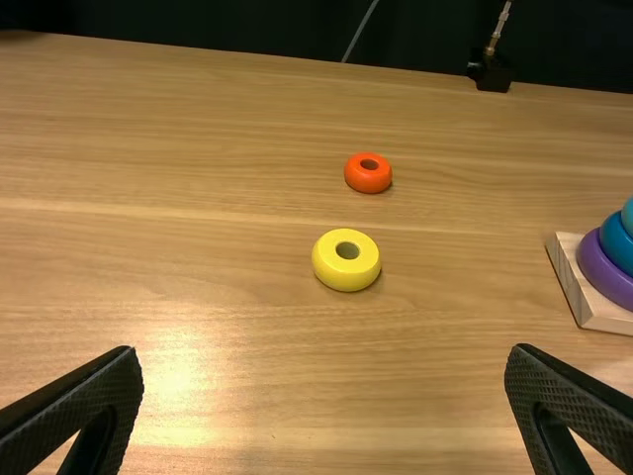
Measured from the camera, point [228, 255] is 27.6 cm away.
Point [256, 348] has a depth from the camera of 22.6 cm.
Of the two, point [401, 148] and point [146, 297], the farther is point [401, 148].
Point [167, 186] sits 32.3 cm from the camera.
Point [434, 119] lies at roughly 46.8 cm from the camera.
